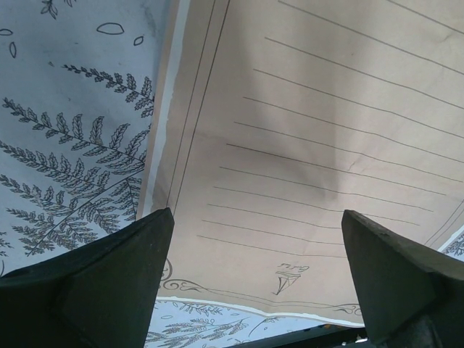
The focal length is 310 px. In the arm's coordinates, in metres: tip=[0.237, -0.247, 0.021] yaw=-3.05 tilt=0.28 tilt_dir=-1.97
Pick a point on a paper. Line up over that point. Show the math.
Paper: pixel (374, 106)
Going straight down, the gripper lands at: (252, 200)
Offset right in the image ≈ 0.054 m
Offset up in the image ≈ 0.049 m
Image right, in the arm's axes = (cos(yaw), sin(yaw)) = (cos(-3.05), sin(-3.05)) = (-0.996, -0.091)
Image up, in the arm's axes = (-sin(yaw), cos(yaw)) = (0.091, -0.996)
Move = offset right * image right + offset up * image up = 0.054 * (-0.996, -0.091) + 0.049 * (0.091, -0.996) = (-0.049, -0.054) m
Goal = tip + move = (0.237, -0.247) + (-0.049, -0.054) = (0.188, -0.301) m
Distance to move = sqrt((-0.049)^2 + (-0.054)^2) = 0.073 m
Lined up before the move (within 0.02 m)? 0.073 >= 0.02, so no
